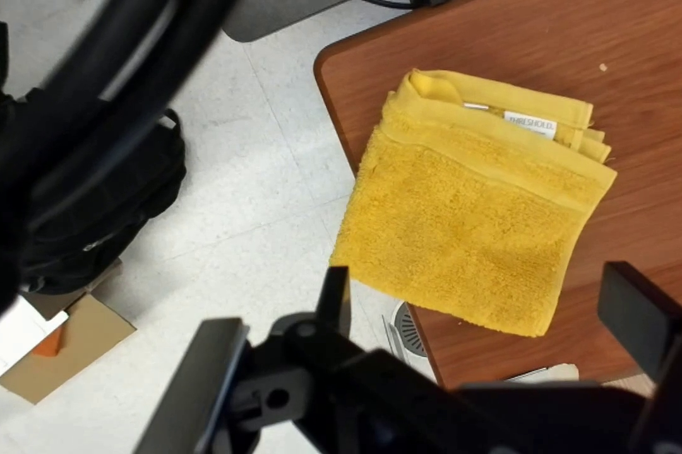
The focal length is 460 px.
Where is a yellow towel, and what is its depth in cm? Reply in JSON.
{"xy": [476, 196], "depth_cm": 34.7}
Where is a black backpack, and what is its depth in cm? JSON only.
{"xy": [77, 241], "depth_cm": 88.6}
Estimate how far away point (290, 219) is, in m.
1.281
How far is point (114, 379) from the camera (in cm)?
147.8
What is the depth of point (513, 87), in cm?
31.8
